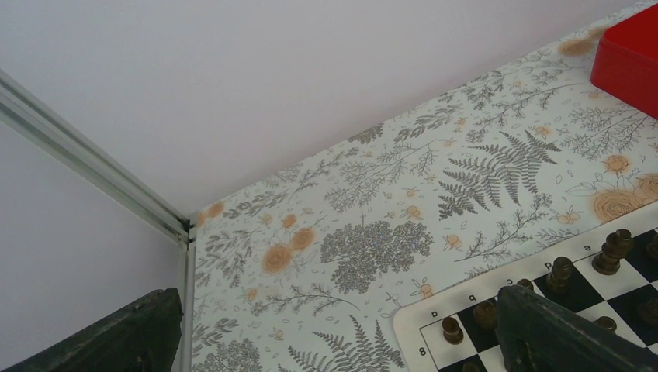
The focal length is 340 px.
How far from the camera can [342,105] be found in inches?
19.31

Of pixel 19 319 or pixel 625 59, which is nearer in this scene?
pixel 19 319

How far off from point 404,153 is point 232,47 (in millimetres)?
255

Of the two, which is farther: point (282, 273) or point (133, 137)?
point (133, 137)

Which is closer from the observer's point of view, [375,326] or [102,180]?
[375,326]

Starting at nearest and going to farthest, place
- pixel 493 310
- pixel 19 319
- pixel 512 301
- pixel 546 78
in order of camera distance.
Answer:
pixel 512 301 → pixel 493 310 → pixel 19 319 → pixel 546 78

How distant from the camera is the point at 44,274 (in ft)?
1.086

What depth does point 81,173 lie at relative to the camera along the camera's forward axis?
42.5 cm

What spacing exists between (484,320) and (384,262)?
0.119 m

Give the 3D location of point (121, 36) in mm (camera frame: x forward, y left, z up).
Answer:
(367, 231, 165)

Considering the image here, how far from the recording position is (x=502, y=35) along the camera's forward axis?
475 mm

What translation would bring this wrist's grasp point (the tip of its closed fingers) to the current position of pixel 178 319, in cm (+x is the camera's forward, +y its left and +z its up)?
(0.0, 4.5, -0.4)

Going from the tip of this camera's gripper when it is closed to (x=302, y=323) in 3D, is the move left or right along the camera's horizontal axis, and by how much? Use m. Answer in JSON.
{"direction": "left", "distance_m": 0.032}

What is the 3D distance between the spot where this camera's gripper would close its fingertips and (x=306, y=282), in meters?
0.302

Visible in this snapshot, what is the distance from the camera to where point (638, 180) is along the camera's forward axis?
0.322 m

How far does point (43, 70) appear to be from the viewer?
36.9 cm

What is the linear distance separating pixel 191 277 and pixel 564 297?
0.438 m

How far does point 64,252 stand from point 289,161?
1.002 feet

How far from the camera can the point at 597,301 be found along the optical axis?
27.4 cm

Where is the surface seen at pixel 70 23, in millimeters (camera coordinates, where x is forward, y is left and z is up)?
(348, 273, 169)

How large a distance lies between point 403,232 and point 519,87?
26.3 centimetres

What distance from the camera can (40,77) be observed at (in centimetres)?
37.3

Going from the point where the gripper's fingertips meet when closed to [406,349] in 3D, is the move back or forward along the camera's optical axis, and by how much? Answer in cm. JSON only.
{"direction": "forward", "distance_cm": 21.0}

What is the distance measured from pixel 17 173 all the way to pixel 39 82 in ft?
0.354

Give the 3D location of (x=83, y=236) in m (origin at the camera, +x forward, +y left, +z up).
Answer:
(0.392, 0.291, -0.061)

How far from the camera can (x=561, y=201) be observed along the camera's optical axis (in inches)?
13.23

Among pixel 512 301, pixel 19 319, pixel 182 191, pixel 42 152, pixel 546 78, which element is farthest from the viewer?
pixel 182 191
